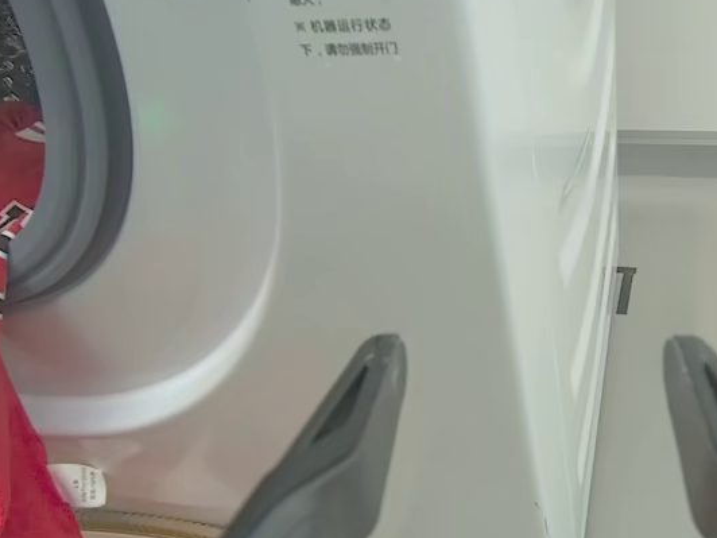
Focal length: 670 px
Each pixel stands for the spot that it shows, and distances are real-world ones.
The spot at pixel <173, 143> and the spot at pixel <245, 119> are 37 mm apart.
The straight-line distance between the spot at pixel <50, 24> and the spot at pixel <61, 274> is 123 mm.
In camera coordinates, the spot at pixel <50, 24> has a depth of 252 mm.
